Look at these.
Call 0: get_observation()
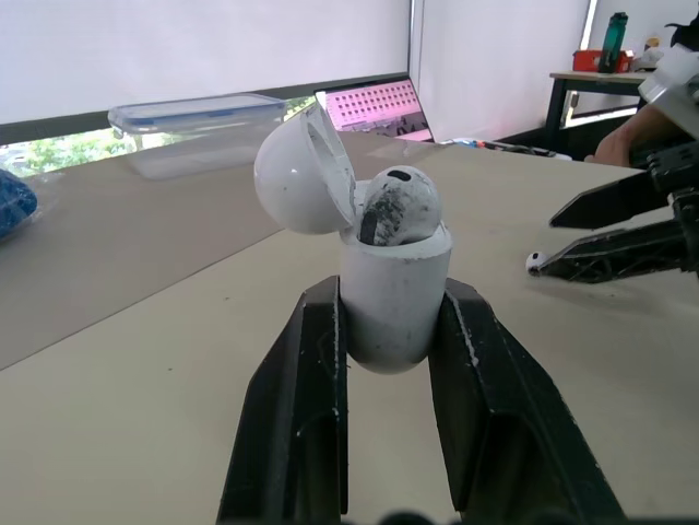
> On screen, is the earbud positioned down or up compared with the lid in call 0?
down
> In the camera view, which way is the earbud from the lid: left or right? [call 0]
right
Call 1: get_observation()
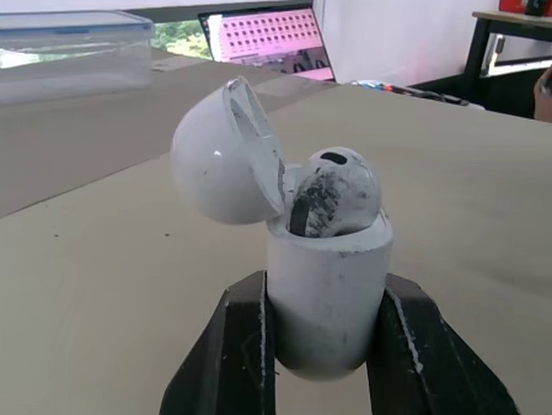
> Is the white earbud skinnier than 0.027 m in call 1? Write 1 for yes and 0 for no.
1
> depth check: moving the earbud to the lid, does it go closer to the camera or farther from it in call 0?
farther
